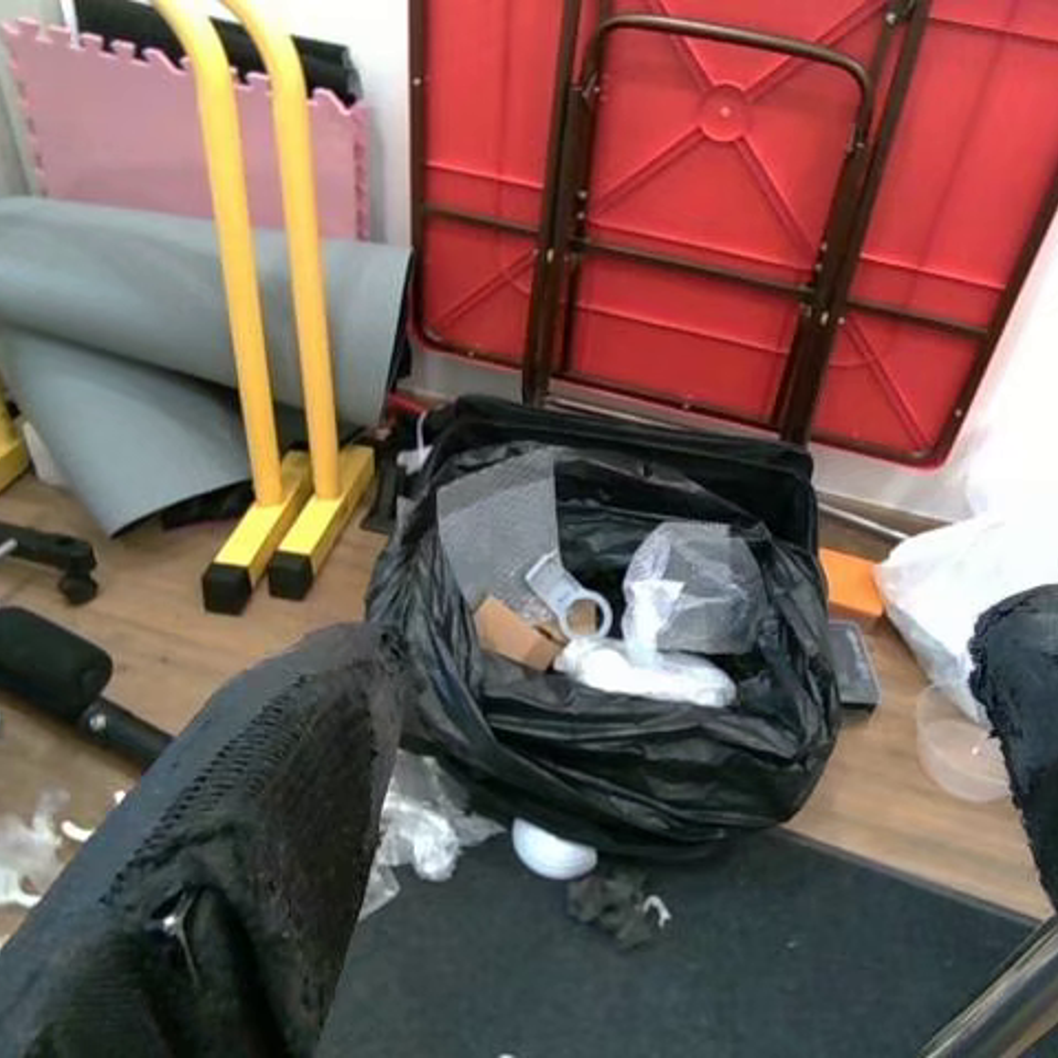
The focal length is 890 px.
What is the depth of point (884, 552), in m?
1.357
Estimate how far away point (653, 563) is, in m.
0.955
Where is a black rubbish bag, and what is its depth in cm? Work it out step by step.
Location: (622, 772)
Edges: (368, 598), (832, 669)
Apparent span = sqrt((832 - 368)^2 + (669 - 598)^2) = 469 px
Real span: about 47.4 cm
Depth = focal length * real span / apparent span = 890 * 47.4 / 469 = 89.9 cm
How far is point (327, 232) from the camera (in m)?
1.262
